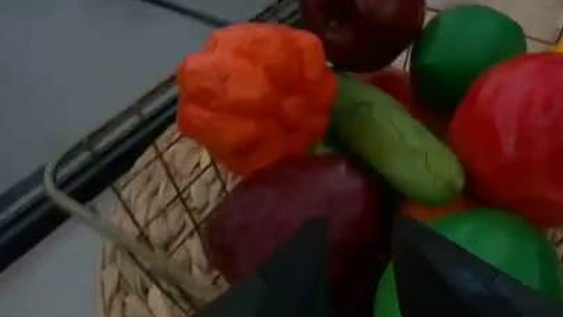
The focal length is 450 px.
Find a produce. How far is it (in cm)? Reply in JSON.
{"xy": [256, 82], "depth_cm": 19.9}
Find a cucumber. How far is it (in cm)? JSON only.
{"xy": [373, 127], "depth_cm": 22.5}
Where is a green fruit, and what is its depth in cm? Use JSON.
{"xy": [471, 38], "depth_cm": 26.2}
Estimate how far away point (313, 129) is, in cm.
22.7
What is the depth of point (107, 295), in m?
0.279
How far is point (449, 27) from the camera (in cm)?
26.9
